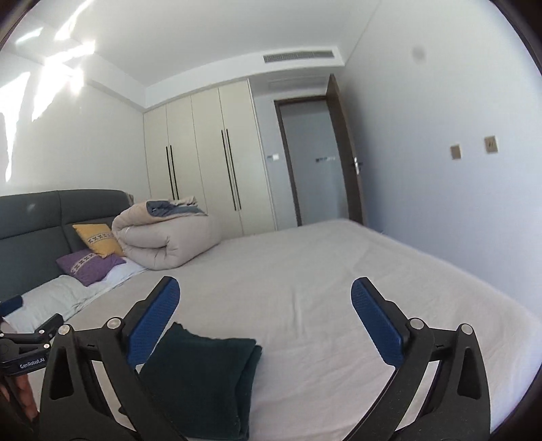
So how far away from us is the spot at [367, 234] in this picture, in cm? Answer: 104.4 centimetres
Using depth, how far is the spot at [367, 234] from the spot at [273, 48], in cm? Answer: 252.6 centimetres
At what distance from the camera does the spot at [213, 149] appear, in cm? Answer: 240.6 centimetres
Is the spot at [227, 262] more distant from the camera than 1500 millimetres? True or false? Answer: False
